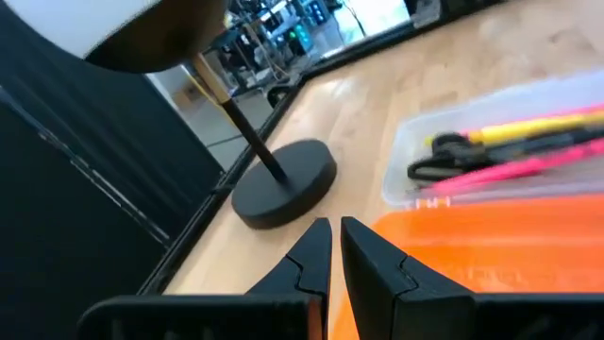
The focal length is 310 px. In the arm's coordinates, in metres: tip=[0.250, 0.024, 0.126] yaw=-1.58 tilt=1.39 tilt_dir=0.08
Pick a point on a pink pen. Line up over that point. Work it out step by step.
Pink pen: pixel (528, 165)
Where the gripper would land: below the picture
Error right in the picture ≈ 0.132 m
Error up in the picture ≈ 0.131 m
Picture right, in the arm's axes = (cos(yaw), sin(yaw)) = (cos(-1.58), sin(-1.58)) = (-0.009, -1.000)
Picture up, in the arm's axes = (-sin(yaw), cos(yaw)) = (1.000, -0.009)
Move = error right × picture right + error up × picture up = 0.132 × (-0.009, -1.000) + 0.131 × (1.000, -0.009) = (0.130, -0.133) m
Target = tip + move = (0.250, 0.024) + (0.130, -0.133) = (0.380, -0.109) m
Length of the move = √(0.130² + (-0.133)²) = 0.186 m
Lined up already (within 0.02 m)? 0.186 ≥ 0.02, so no
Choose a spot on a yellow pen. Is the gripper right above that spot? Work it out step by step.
Yellow pen: pixel (538, 127)
Where the gripper would land: below the picture
Error right in the picture ≈ 0.163 m
Error up in the picture ≈ 0.171 m
Picture right, in the arm's axes = (cos(yaw), sin(yaw)) = (cos(-1.58), sin(-1.58)) = (-0.009, -1.000)
Picture up, in the arm's axes = (-sin(yaw), cos(yaw)) = (1.000, -0.009)
Move = error right × picture right + error up × picture up = 0.163 × (-0.009, -1.000) + 0.171 × (1.000, -0.009) = (0.170, -0.165) m
Target = tip + move = (0.250, 0.024) + (0.170, -0.165) = (0.420, -0.141) m
Length of the move = √(0.170² + (-0.165)²) = 0.237 m
Lined up (within 0.02 m)? 0.237 ≥ 0.02, so no
